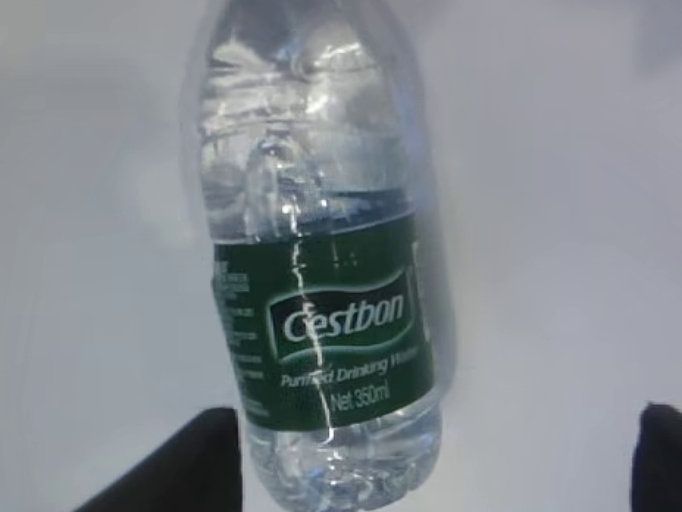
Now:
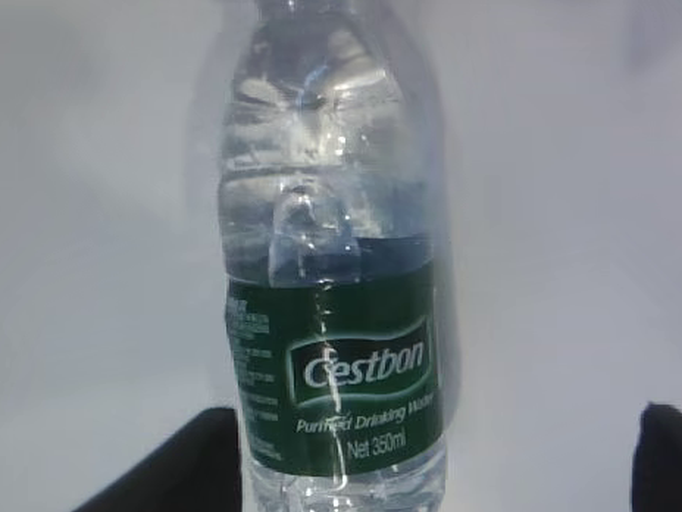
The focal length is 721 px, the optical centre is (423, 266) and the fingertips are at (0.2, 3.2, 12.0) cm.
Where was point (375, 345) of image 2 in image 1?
[352, 296]
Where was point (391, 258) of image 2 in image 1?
[366, 210]
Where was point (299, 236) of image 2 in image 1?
[272, 192]
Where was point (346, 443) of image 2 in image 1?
[329, 396]
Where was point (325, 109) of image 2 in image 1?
[296, 70]
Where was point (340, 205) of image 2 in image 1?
[313, 160]
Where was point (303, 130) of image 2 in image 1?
[275, 90]
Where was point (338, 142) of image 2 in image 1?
[309, 101]
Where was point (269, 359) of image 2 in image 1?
[252, 317]
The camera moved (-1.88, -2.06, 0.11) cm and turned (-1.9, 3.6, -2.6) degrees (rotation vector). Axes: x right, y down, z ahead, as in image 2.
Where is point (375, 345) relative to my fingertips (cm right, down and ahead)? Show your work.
Match in image 1: (352, 296)
Lens distortion: small
With the camera's turn undone = (352, 296) rotated by (1.9, -3.6, 2.6) degrees = (305, 268)
Parallax in y = 268 - 345 = -77 px
Pixels from centre = 268 - 266 = 2 px
Depth = (focal length · move down - pixels from centre · move ahead) / parallax = (721 · (-2.06) - 2 · 0.11) / (-77) = (-1485.26 - 0.22) / (-77) = -1485.48 / (-77) = 19.3 cm
Right of the camera = (x - centre x) · depth / focal length = (375 - 423) · 19.3 / 721 = -1.3 cm
Down from the camera = (y - centre y) · depth / focal length = (345 - 266) · 19.3 / 721 = 2.1 cm
From the fingertips = (right, down, depth) - fingertips = (-1.3, 2.1, 19.3) - (0.2, 3.2, 12.0) = (-1.5, -1.1, 7.3) cm
Would closing now pinch that exact spot? no
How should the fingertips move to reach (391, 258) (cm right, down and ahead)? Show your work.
Match in image 1: (366, 210)
Lens distortion: small
With the camera's turn undone = (366, 210) rotated by (1.9, -3.6, 2.6) degrees = (323, 182)
Parallax in y = 182 - 258 = -76 px
Pixels from centre = 182 - 266 = -84 px
Depth = (focal length · move down - pixels from centre · move ahead) / parallax = (721 · (-2.06) - (-84) · 0.11) / (-76) = (-1485.26 - (-9.24)) / (-76) = -1476.02 / (-76) = 19.4 cm
Right of the camera = (x - centre x) · depth / focal length = (391 - 423) · 19.4 / 721 = -0.9 cm
Down from the camera = (y - centre y) · depth / focal length = (258 - 266) · 19.4 / 721 = -0.2 cm
From the fingertips = (right, down, depth) - fingertips = (-0.9, -0.2, 19.4) - (0.2, 3.2, 12.0) = (-1.1, -3.4, 7.4) cm
Would closing now pinch that exact spot? no
